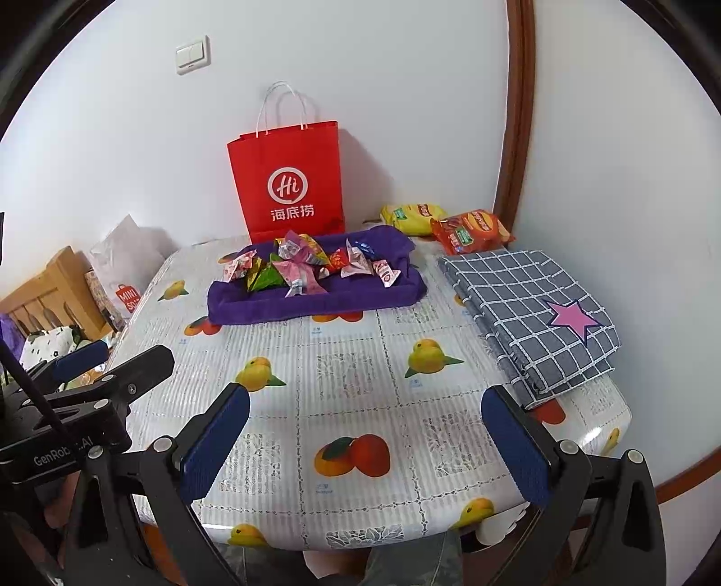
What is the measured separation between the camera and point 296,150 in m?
0.476

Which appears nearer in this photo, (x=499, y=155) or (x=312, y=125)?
(x=312, y=125)

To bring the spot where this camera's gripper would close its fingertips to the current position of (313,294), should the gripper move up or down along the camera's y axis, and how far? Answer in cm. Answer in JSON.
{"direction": "up", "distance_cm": 5.5}

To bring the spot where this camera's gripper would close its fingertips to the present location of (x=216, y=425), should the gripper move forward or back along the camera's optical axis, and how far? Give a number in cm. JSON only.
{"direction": "back", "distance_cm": 4.9}

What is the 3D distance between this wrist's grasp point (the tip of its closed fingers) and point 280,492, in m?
0.217

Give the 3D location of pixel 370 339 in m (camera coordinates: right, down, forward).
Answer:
(0.007, 0.049, 0.409)

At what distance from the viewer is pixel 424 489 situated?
0.243m

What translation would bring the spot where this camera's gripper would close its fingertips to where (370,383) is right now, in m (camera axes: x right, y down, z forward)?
(0.005, 0.062, 0.219)

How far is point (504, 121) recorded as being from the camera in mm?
567

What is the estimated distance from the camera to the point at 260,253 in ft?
1.864

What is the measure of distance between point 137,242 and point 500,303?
0.854m

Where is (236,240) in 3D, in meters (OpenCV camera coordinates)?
(-0.347, -0.177, 0.675)

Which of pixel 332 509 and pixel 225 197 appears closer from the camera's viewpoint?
pixel 332 509

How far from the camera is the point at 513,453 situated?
0.079 meters

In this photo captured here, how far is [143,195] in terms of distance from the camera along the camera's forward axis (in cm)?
54.4

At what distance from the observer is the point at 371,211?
722 mm

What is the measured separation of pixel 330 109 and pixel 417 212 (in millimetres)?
331

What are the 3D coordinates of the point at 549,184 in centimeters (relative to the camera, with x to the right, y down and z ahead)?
(46.0, -30.6, 53.3)

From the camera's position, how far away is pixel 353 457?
0.274 metres

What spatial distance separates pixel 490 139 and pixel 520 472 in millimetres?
799

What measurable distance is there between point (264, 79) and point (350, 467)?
733 millimetres

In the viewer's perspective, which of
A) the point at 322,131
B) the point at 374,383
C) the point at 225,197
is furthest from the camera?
the point at 225,197

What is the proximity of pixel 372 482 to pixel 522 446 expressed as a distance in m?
0.230

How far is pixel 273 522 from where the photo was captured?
210 millimetres

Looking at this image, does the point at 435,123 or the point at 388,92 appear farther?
the point at 435,123

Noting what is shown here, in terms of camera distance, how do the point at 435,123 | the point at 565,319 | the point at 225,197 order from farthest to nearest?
the point at 225,197, the point at 435,123, the point at 565,319

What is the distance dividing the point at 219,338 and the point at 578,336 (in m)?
0.586
